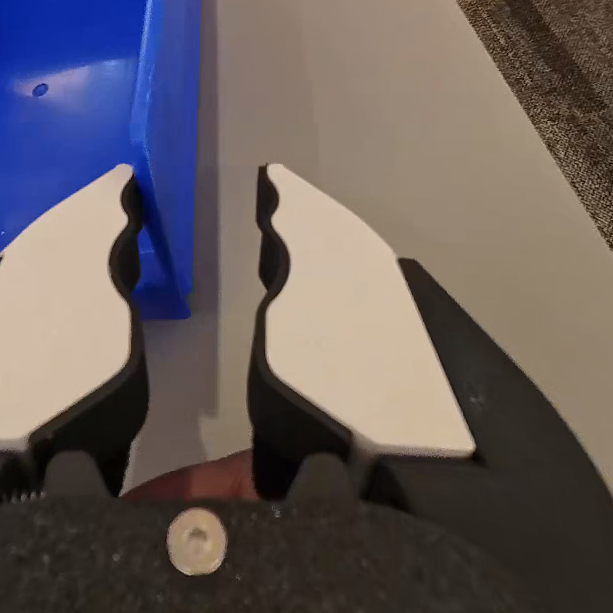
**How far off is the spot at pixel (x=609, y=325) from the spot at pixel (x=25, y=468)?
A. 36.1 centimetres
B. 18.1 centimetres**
B

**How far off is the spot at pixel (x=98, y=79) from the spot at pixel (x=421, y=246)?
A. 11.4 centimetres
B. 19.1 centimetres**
B

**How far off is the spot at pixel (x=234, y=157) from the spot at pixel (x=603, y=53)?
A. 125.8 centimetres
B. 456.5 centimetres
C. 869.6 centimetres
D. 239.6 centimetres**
A

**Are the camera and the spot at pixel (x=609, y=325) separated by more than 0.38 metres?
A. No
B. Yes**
A

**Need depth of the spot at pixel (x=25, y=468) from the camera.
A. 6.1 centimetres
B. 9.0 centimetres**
A

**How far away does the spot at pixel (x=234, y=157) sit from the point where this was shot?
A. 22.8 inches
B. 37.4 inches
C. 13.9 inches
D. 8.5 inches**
D

